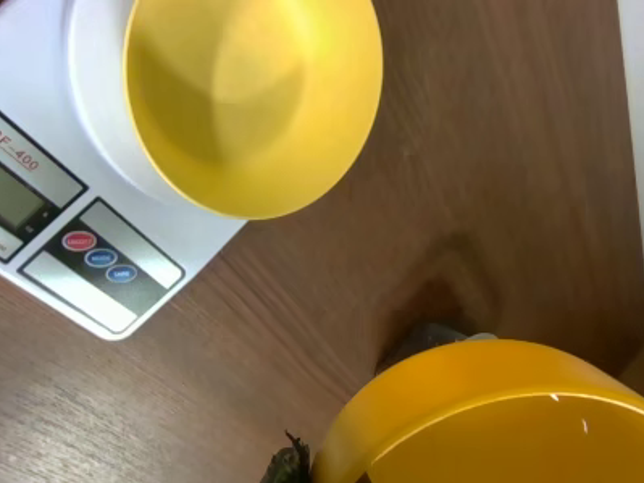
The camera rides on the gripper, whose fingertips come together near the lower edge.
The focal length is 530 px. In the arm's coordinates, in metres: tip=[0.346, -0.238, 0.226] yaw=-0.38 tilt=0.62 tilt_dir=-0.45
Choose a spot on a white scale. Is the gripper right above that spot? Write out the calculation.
White scale: pixel (0, 155)
Where the gripper would land: (64, 185)
Error right in the image ≈ -0.023 m
Error up in the image ≈ 0.018 m
Image right, in the arm's axes = (cos(yaw), sin(yaw)) = (cos(-0.38), sin(-0.38)) = (0.929, -0.371)
Image up, in the arm's axes = (-sin(yaw), cos(yaw)) = (0.371, 0.929)
Move = error right × image right + error up × image up = -0.023 × (0.929, -0.371) + 0.018 × (0.371, 0.929) = (-0.015, 0.025) m
Target = tip + move = (0.346, -0.238) + (-0.015, 0.025) = (0.331, -0.213) m
Distance to move = √((-0.015)² + 0.025²) = 0.029 m
Lined up (within 0.02 m)? 0.029 ≥ 0.02, so no
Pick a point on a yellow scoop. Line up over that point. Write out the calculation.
Yellow scoop: pixel (546, 482)
Where the gripper would land: (64, 185)
Error right in the image ≈ 0.049 m
Error up in the image ≈ -0.017 m
Image right, in the arm's axes = (cos(yaw), sin(yaw)) = (cos(-0.38), sin(-0.38)) = (0.929, -0.371)
Image up, in the arm's axes = (-sin(yaw), cos(yaw)) = (0.371, 0.929)
Move = error right × image right + error up × image up = 0.049 × (0.929, -0.371) + (-0.017) × (0.371, 0.929) = (0.039, -0.034) m
Target = tip + move = (0.346, -0.238) + (0.039, -0.034) = (0.385, -0.272) m
Distance to move = √(0.039² + (-0.034)²) = 0.052 m
Lined up before the move (within 0.02 m)? 0.052 ≥ 0.02, so no
